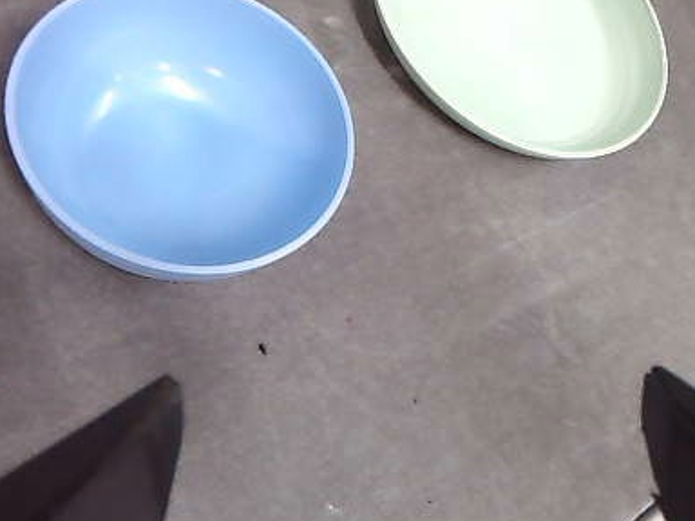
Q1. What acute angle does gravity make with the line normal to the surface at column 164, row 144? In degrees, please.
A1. about 5 degrees

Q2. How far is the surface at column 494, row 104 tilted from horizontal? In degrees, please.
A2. about 3 degrees

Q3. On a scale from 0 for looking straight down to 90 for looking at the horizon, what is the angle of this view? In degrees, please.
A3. about 29 degrees

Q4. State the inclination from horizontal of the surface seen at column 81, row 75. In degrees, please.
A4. about 59 degrees

